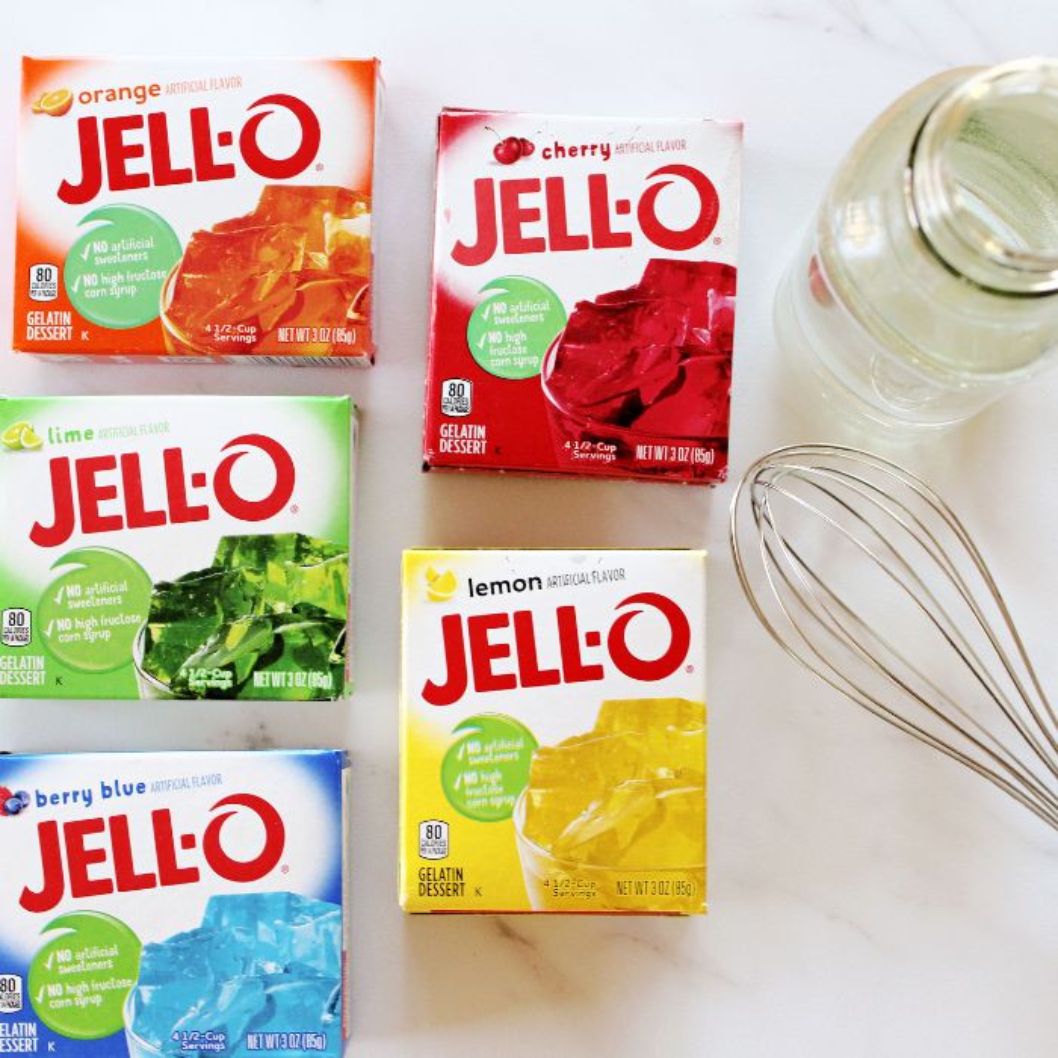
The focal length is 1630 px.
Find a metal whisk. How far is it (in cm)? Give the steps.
Location: (894, 611)
Opposite edges: (757, 460), (1057, 829)
Size in the image = √((1057 - 757)² + (829 - 460)²) = 476 px
Actual size ≈ 11.2 cm
Distance from the camera = focal length · actual size / size in the image = 1630 · 11.2 / 476 = 38.4 cm
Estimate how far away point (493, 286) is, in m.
0.362
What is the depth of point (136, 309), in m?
0.365
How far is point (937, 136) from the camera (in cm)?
32.3
